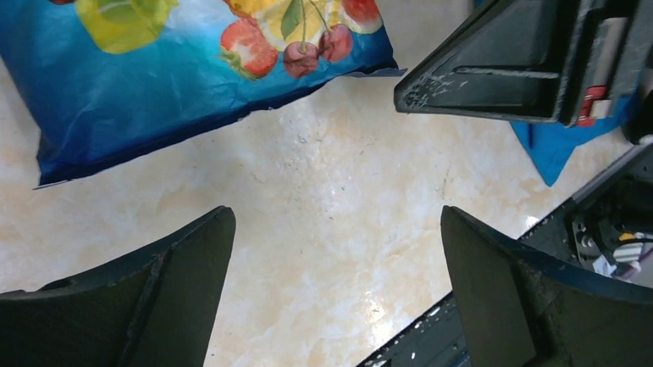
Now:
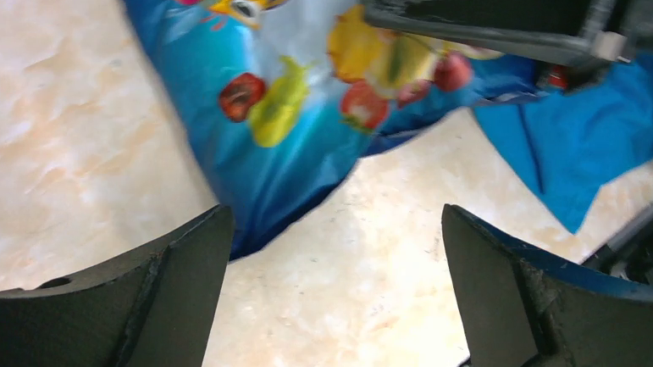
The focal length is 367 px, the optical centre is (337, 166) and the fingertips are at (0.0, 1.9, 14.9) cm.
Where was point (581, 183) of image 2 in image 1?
[562, 142]
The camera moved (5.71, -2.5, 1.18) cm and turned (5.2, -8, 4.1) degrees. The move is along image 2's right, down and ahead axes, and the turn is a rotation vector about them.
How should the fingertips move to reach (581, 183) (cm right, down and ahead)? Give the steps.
Same point in image 1: (562, 142)
Lens distortion: small
Without the rotation = (562, 142) rotated by (-5.2, 8, -4.1) degrees = (637, 155)
Shift in x = 637 - 581 = 56 px
Pixels from centre = 637 - 337 = 300 px
Depth = (focal length * move right - pixels from centre * move ahead) / shift = (367 * 5.71 - 300 * 1.18) / 56 = (2095.57 - 354) / 56 = 1741.57 / 56 = 31.1 cm
Right of the camera ~ 20.9 cm
Down from the camera ~ 1.4 cm
Offset = (right, down, depth) - fingertips = (20.9, 1.4, 31.1) - (0.0, 1.9, 14.9) = (20.9, -0.5, 16.2) cm
Between the fingers? no
